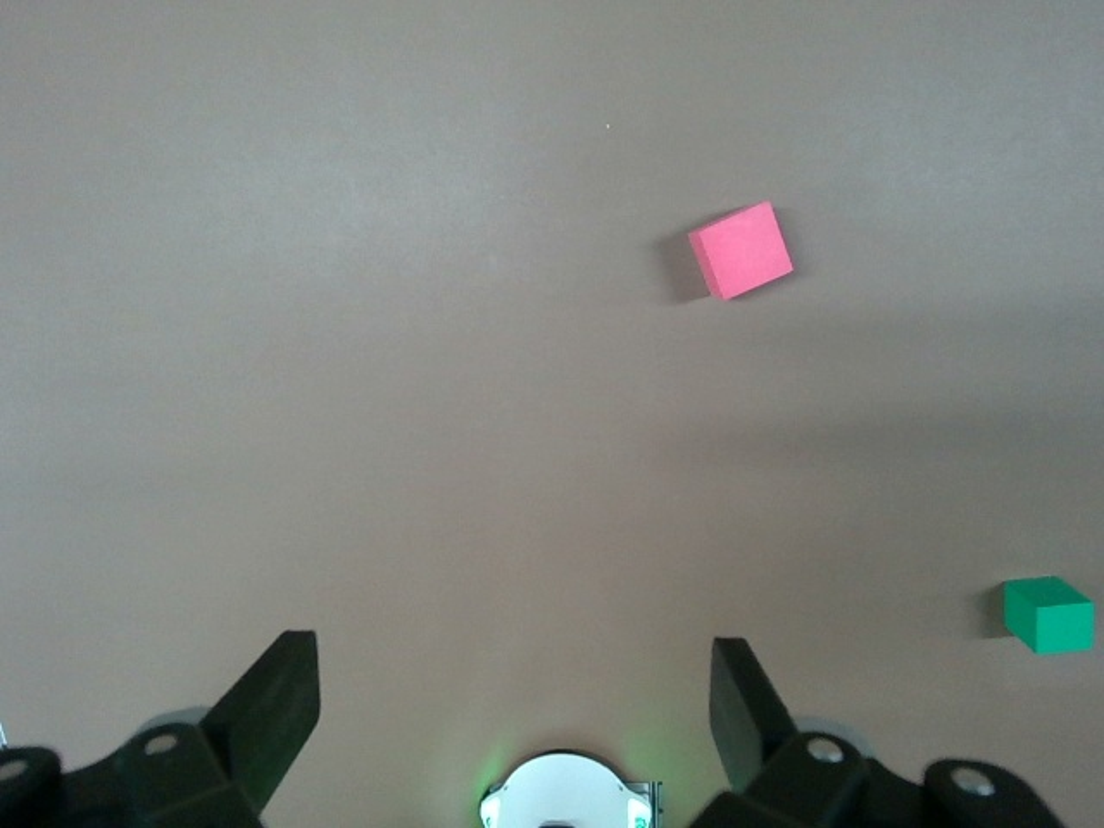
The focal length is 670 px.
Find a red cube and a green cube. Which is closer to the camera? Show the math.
Red cube: pixel (740, 252), depth ≈ 53.1 cm
Green cube: pixel (1051, 613), depth ≈ 60.3 cm
Depths: 53.1 < 60.3
Answer: red cube
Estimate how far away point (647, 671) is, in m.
0.699
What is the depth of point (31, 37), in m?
0.577
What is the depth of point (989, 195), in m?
0.563
